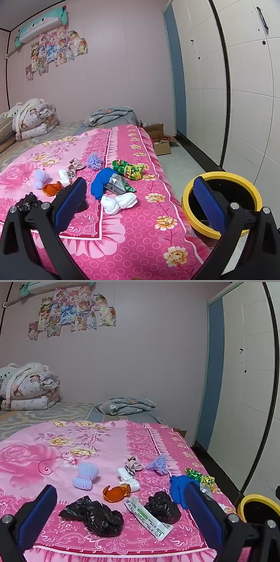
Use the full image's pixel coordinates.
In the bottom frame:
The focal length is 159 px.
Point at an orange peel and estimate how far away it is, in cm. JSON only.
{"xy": [116, 492], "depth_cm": 36.7}
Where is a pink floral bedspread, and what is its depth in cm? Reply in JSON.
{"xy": [22, 466], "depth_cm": 44.6}
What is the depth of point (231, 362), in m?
1.098
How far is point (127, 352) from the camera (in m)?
1.642
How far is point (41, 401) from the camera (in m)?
1.414
